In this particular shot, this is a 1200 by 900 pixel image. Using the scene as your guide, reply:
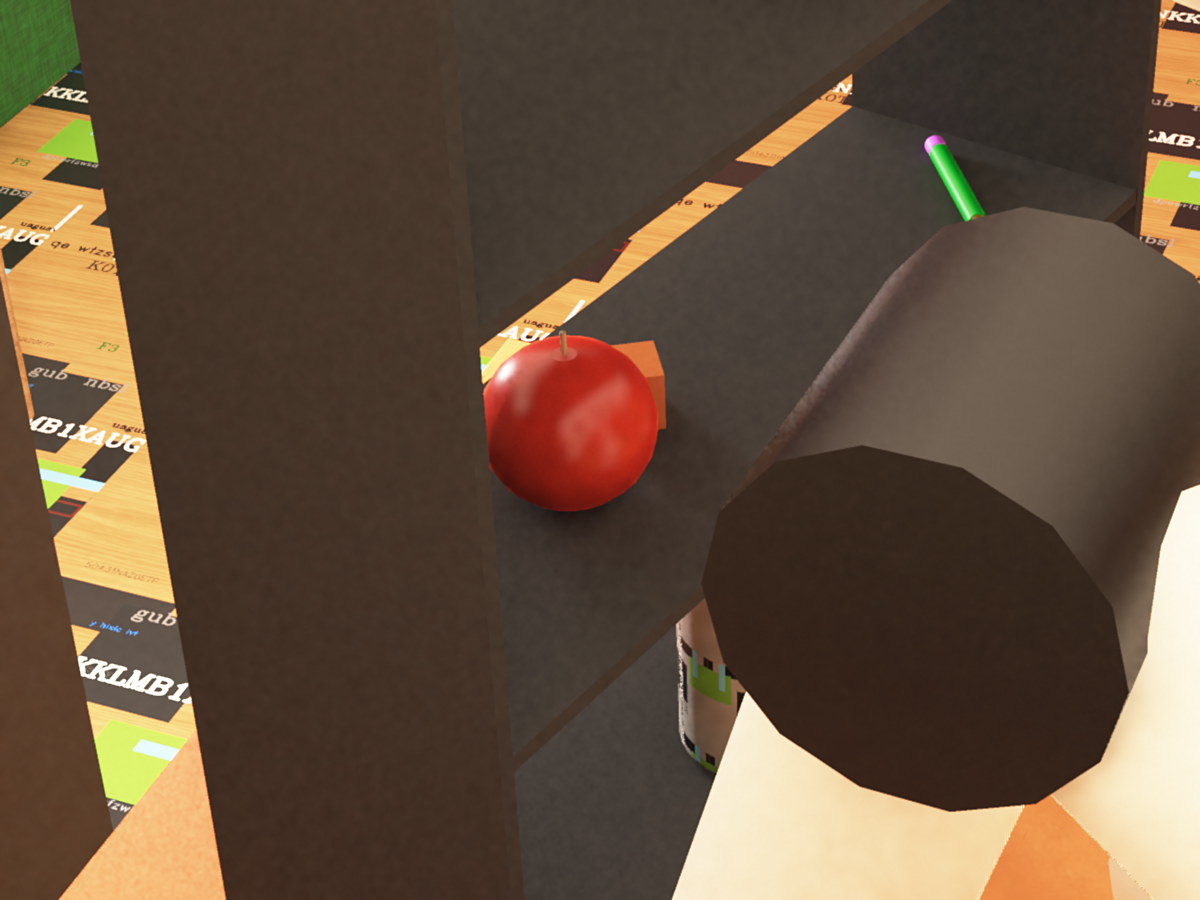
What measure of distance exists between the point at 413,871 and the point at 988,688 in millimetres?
478

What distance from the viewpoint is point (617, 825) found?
45.44 inches

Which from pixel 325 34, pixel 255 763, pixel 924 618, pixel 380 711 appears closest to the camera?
pixel 924 618

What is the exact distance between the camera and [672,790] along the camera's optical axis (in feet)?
3.842

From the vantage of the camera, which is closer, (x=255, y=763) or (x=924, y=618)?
(x=924, y=618)

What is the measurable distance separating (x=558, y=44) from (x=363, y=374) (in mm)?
188

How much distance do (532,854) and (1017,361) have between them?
634 mm

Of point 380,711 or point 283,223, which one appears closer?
point 283,223

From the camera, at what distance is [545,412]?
3.288ft

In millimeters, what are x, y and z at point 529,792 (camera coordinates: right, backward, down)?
(-32, -1174, 154)

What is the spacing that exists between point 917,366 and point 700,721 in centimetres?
62.7

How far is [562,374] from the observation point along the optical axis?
1.008 metres

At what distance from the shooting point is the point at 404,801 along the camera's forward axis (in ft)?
3.177

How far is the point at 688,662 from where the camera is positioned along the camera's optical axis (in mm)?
1151

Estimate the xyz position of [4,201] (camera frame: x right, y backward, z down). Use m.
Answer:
(-0.795, -3.496, -0.332)

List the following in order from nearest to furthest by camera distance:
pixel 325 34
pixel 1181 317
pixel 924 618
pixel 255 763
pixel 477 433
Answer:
1. pixel 924 618
2. pixel 1181 317
3. pixel 325 34
4. pixel 477 433
5. pixel 255 763

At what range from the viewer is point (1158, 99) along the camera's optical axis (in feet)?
11.797

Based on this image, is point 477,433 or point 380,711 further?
point 380,711

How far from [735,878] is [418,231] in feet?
0.821

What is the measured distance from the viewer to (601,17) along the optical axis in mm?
997

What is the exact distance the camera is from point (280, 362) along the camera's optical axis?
0.880m

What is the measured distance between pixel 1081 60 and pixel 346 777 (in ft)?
1.628

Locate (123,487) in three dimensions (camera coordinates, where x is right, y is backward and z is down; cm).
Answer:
(-53.7, -295.1, 4.2)
